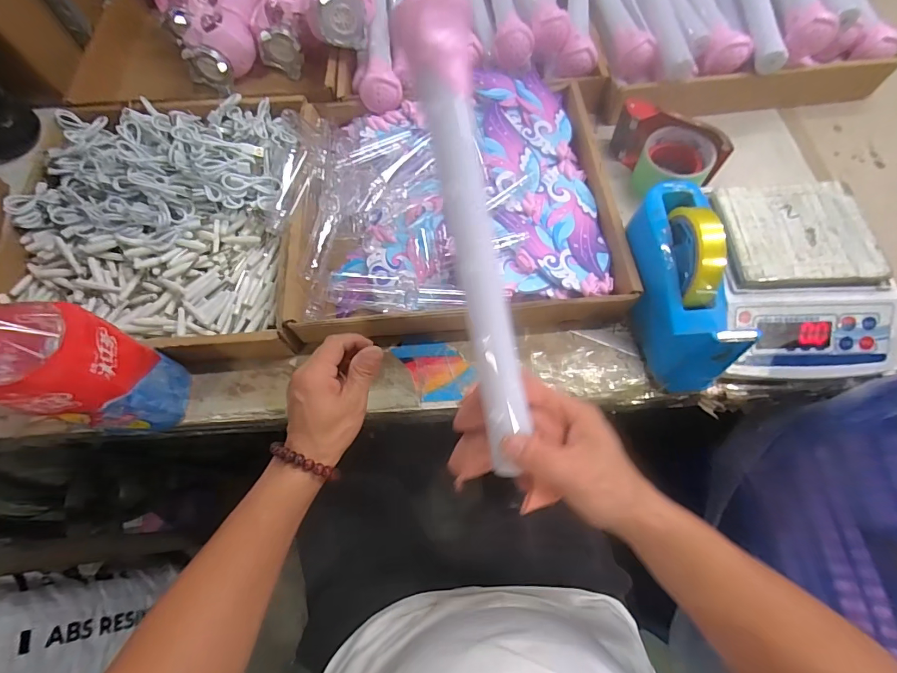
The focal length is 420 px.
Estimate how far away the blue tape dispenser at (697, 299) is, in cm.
41.8
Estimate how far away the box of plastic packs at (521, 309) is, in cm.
51.8
